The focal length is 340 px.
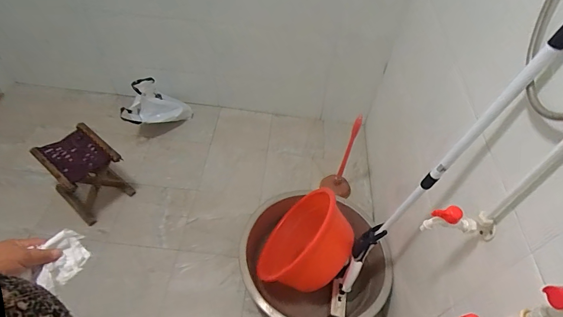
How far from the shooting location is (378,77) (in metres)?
1.826

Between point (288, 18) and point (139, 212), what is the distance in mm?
1037

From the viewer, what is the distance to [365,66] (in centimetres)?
178.2

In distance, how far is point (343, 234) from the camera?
114.2cm

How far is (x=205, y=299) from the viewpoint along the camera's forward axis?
1.238 metres

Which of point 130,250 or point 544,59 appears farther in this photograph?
point 130,250

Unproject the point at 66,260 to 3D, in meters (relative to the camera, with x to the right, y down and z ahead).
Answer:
(-0.311, 0.149, 0.500)

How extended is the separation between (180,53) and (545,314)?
63.53 inches

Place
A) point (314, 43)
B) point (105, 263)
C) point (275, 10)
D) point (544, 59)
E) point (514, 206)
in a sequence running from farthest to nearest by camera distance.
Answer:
point (314, 43) > point (275, 10) > point (105, 263) > point (514, 206) > point (544, 59)

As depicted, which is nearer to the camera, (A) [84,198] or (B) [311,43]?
(A) [84,198]

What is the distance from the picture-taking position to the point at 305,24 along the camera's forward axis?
153.1 cm

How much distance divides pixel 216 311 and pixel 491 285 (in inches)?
34.29

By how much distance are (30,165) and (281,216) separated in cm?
107.5

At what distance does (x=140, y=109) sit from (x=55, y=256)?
118.7 centimetres

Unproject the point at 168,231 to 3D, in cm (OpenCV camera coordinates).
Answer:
(-45.2, 29.0, 137.7)

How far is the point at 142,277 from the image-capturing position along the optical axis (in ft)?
4.188

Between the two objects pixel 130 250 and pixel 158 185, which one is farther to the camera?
pixel 158 185

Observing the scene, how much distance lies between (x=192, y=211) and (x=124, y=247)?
287 millimetres

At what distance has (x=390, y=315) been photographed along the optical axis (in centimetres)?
111.0

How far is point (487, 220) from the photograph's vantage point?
700 mm

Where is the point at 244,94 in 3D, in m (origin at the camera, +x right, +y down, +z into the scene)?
(-0.201, -0.351, 1.897)

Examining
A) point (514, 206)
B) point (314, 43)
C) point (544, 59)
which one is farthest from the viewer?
point (314, 43)

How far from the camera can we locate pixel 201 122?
172.1 cm
